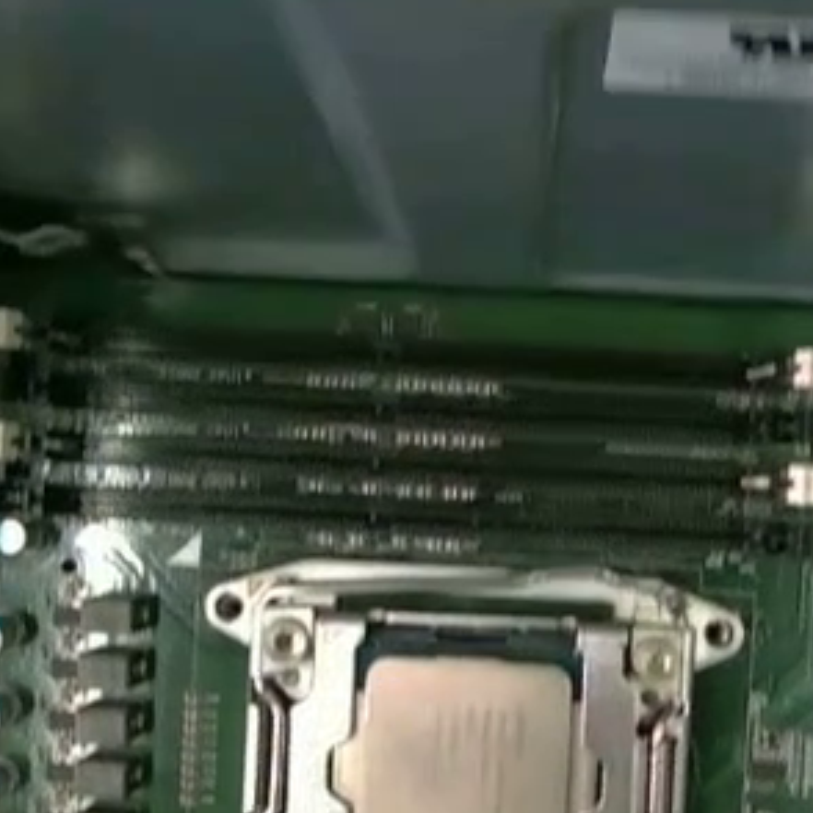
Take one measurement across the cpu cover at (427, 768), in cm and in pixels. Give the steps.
True span ≈ 8.3 cm
Edge pixels: (246, 758), (685, 783)
Span in pixels = √((685 - 246)² + (783 - 758)²) = 440 px
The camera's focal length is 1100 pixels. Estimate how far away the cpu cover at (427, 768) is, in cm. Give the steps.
Depth = focal length · true span / span in pixels = 1100 · 8.3 / 440 = 20.8 cm
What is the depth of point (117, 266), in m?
0.210
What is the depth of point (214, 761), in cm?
21.1
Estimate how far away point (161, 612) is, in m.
0.211
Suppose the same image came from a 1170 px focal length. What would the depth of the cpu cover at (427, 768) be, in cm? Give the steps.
Depth = focal length · true span / span in pixels = 1170 · 8.3 / 440 = 22.1 cm
